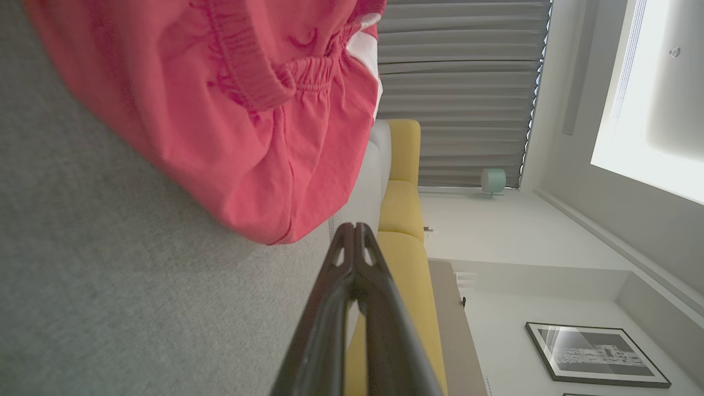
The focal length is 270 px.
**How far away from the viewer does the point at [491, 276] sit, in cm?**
199.5 cm from the camera.

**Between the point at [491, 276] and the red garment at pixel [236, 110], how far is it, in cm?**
Somewhere around 224.5 cm.

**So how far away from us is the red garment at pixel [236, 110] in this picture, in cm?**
I'd estimate 10.5 cm.

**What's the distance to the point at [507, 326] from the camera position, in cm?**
173.6 cm, roughly.

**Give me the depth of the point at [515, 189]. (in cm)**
Approximately 355.9 cm.

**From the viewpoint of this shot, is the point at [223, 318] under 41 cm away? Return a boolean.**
True

